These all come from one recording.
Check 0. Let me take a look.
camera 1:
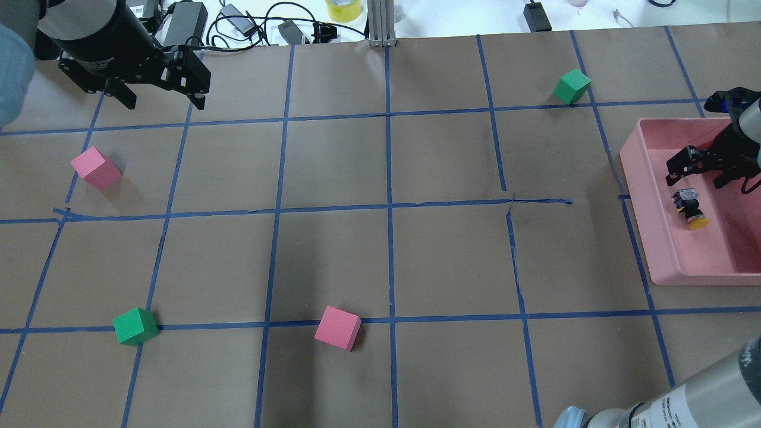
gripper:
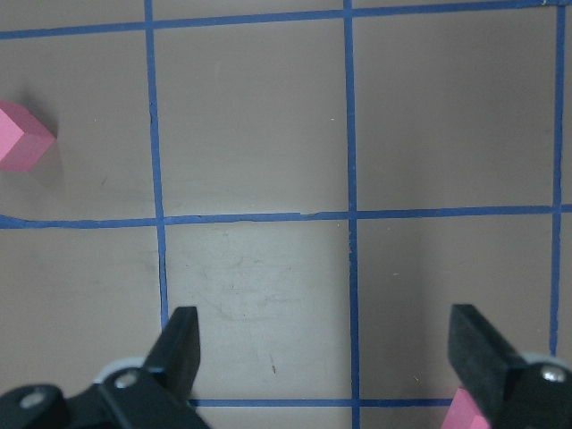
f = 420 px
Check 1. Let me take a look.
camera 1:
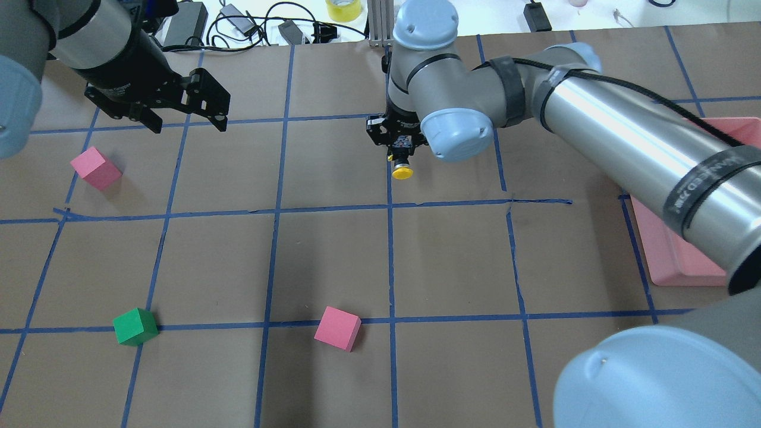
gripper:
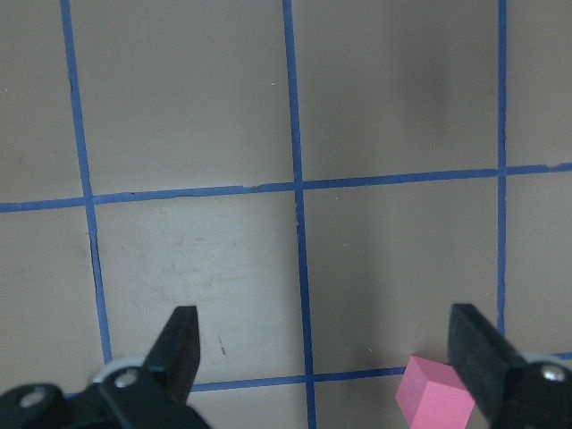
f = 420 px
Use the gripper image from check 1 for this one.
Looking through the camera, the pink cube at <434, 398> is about 45.3 centimetres away.
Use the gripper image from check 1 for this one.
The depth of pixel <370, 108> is 47.3 centimetres.
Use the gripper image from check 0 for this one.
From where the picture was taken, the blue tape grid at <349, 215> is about 50.5 centimetres away.
